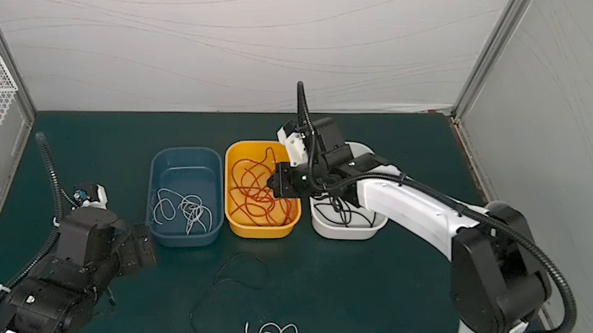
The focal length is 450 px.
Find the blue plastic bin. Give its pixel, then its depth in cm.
(185, 190), 106.2 cm
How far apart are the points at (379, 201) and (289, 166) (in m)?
0.226
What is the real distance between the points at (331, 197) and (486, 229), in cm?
21.4
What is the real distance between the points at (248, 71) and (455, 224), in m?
0.735
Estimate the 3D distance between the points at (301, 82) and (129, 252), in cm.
39.2
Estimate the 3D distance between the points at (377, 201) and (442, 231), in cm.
11.8
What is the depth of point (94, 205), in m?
0.649
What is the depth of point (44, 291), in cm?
51.1
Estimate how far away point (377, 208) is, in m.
0.637
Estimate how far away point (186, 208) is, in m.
1.019
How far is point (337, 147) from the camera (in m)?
0.740
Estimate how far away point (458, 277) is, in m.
0.513
